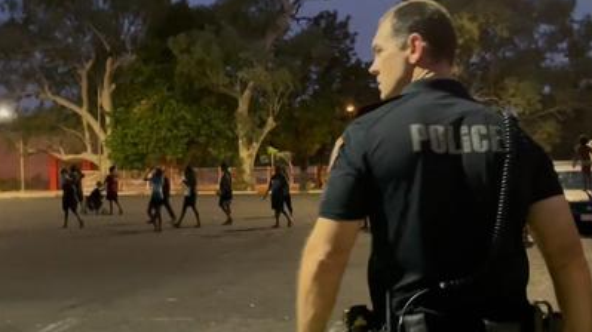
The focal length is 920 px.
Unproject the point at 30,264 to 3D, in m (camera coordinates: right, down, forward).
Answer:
(-4.15, 1.54, 14.56)

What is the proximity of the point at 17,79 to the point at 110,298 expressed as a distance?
45791 millimetres

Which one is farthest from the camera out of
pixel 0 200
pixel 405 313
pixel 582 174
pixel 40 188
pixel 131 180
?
pixel 40 188

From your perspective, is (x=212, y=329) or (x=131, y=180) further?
(x=131, y=180)

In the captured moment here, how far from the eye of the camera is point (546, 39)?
175 ft

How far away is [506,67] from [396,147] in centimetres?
5071

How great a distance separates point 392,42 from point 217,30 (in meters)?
51.5

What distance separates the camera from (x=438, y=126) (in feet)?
8.34

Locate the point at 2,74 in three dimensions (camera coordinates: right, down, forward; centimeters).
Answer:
(-1685, -524, 5320)

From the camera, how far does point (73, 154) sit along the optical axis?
2304 inches

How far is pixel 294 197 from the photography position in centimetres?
4125

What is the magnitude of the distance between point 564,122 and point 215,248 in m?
44.9

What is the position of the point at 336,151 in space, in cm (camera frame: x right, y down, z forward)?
(12, -4, 270)

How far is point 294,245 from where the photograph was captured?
17.3m

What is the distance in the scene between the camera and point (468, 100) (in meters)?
2.67

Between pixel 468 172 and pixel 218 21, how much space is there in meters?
51.5

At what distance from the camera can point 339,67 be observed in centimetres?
6416

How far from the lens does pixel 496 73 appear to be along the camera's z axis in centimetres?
5188

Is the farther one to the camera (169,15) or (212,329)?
(169,15)

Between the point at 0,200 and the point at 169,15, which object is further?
the point at 169,15

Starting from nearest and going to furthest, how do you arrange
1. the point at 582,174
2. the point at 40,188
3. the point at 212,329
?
the point at 212,329 → the point at 582,174 → the point at 40,188

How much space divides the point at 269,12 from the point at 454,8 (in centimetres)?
1074

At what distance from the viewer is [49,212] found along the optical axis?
1242 inches
